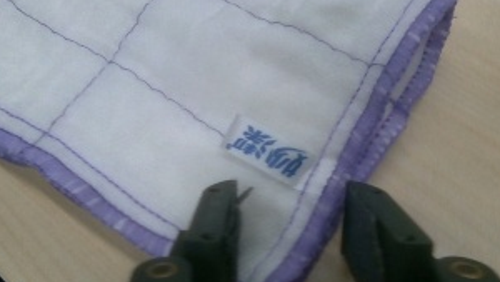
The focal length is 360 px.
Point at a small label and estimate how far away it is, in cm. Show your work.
Location: (254, 144)
Edges: (231, 130), (303, 171)
Size in pixels = √((303 - 231)² + (171 - 130)²) = 83 px
Physical size ≈ 2.8 cm
Distance = focal length × physical size / size in pixels = 360 × 2.8 / 83 = 12.1 cm
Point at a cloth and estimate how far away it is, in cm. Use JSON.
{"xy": [159, 89], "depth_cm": 12.7}
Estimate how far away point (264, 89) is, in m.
0.121
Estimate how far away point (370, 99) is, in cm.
11.2
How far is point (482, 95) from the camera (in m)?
0.122
